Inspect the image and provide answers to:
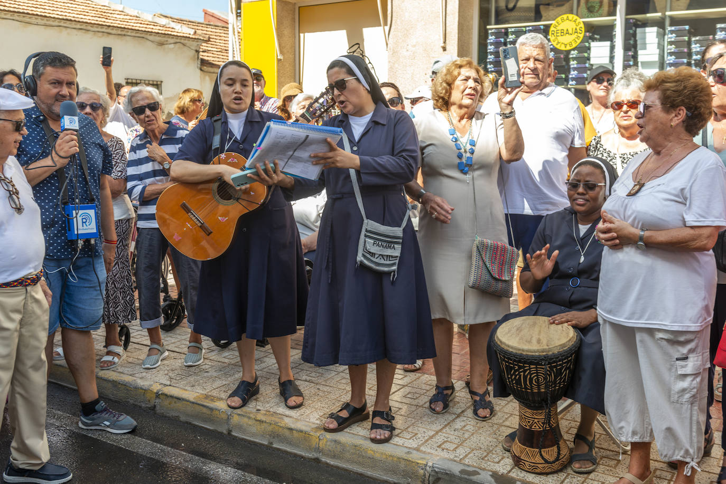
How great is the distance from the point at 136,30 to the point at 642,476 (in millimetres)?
27105

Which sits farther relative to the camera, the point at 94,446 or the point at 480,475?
the point at 94,446

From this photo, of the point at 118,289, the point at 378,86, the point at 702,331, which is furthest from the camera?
the point at 118,289

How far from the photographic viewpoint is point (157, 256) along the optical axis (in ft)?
20.0

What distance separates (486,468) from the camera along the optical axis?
155 inches

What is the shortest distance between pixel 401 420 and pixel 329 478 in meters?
0.69

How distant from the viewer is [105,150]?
4.92m

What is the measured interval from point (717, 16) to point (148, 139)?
7460mm

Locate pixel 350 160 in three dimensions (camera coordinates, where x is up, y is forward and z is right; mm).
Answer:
(485, 4023, -77)

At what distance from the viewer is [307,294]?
208 inches

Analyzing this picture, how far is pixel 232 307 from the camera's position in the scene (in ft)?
16.0

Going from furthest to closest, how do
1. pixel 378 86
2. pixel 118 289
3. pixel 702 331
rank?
pixel 118 289, pixel 378 86, pixel 702 331

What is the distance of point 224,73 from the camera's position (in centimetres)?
482

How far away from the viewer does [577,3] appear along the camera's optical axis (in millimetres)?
9852

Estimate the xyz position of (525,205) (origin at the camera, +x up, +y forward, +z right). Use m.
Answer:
(0.29, 5.27, 1.26)

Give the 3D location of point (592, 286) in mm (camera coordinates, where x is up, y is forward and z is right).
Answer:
(-272, 4160, 1407)

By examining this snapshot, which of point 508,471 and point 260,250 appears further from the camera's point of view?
point 260,250

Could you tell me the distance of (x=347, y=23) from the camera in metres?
12.0

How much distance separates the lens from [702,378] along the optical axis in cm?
341

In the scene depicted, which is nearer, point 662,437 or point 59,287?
point 662,437

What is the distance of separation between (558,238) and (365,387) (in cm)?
163

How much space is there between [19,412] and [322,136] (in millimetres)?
2341

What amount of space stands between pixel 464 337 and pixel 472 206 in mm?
2389
